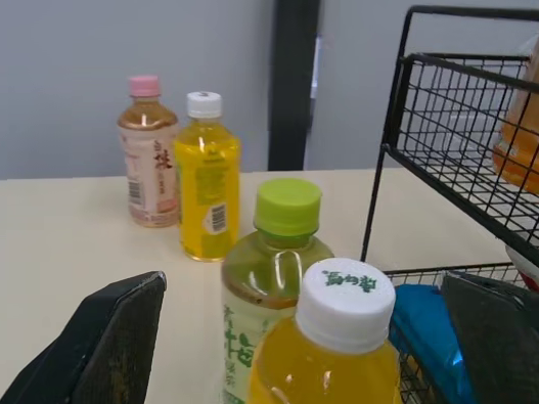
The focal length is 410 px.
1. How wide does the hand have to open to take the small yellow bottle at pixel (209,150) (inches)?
2.1 inches
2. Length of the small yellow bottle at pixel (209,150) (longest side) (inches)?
6.0 inches
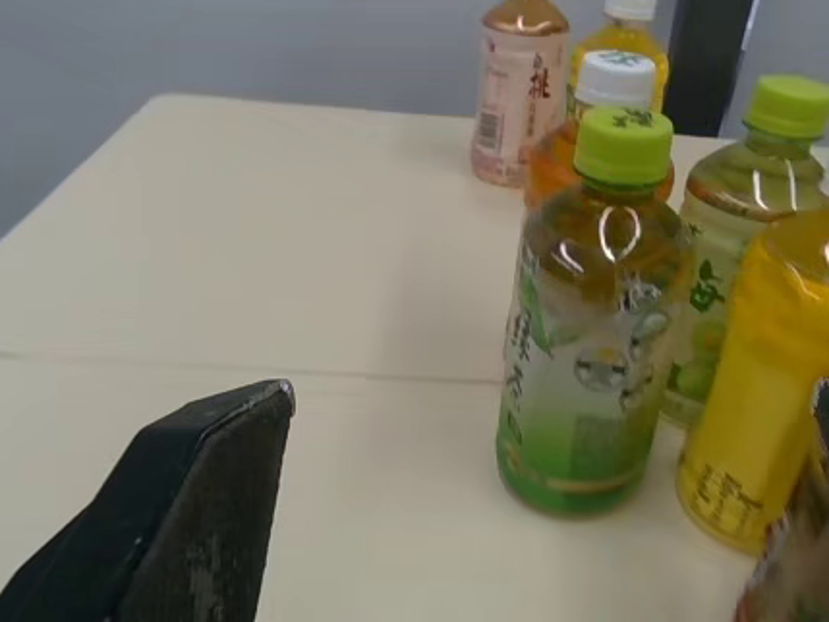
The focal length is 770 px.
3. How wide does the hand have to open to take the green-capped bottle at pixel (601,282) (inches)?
2.2 inches
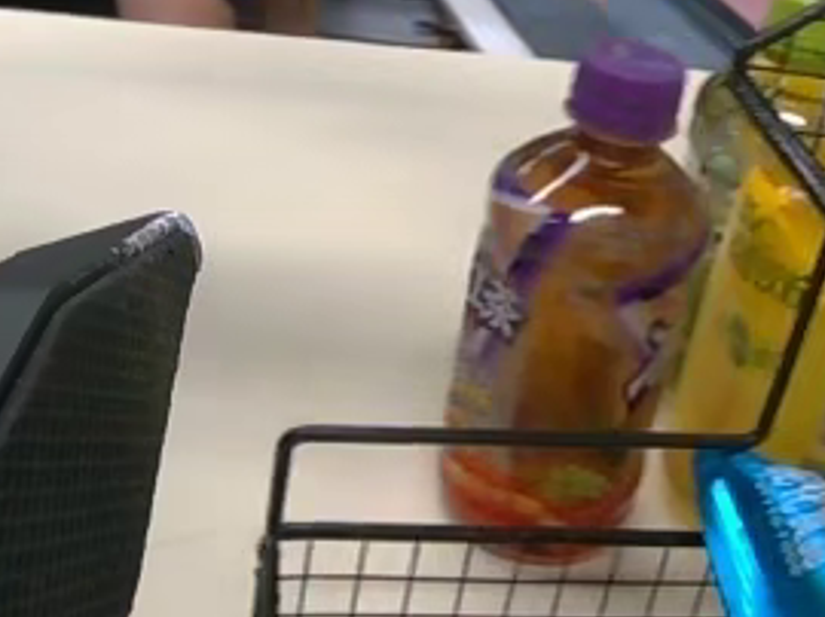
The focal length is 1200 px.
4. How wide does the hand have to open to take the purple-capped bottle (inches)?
2.3 inches
